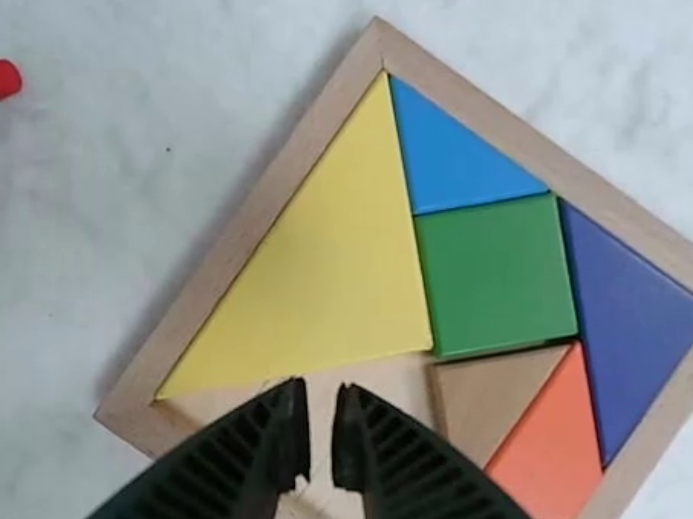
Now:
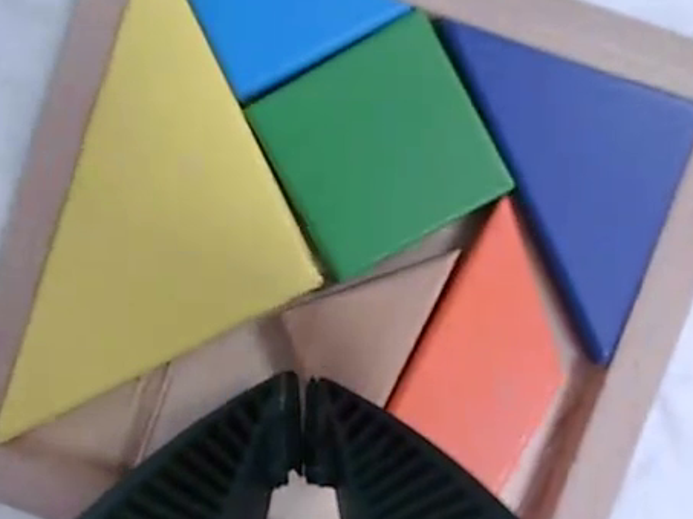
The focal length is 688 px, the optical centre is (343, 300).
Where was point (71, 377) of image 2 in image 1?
[227, 372]
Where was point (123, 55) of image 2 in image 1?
[337, 154]
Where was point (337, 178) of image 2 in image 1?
[463, 286]
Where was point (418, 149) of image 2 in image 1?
[523, 283]
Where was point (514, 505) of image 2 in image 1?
out of view
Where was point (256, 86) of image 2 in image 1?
[427, 206]
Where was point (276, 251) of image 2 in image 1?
[405, 324]
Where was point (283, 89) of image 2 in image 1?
[444, 213]
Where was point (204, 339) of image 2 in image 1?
[334, 371]
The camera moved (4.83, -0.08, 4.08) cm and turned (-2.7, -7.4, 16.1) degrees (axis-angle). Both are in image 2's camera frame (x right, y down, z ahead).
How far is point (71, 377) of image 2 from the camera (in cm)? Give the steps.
Same point in image 1: (227, 372)
Lens distortion: small
Without the rotation = (227, 372) rotated by (2.7, 7.4, -16.1) degrees = (336, 356)
Parallax in x = 336 - 71 = 265 px
Pixels from centre = 336 - 343 = -7 px
Depth = (focal length · move right - pixels from centre · move ahead) / parallax = (688 · 4.83 - (-7) · 4.08) / 265 = (3323.04 - (-28.56)) / 265 = 3351.6 / 265 = 12.6 cm
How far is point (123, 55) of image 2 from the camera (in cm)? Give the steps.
Same point in image 1: (337, 154)
Lens distortion: small
Without the rotation = (337, 154) rotated by (2.7, 7.4, -16.1) degrees = (380, 115)
Parallax in x = 380 - 123 = 257 px
Pixels from centre = 380 - 343 = 37 px
Depth = (focal length · move right - pixels from centre · move ahead) / parallax = (688 · 4.83 - 37 · 4.08) / 257 = (3323.04 - 150.96) / 257 = 3172.08 / 257 = 12.3 cm
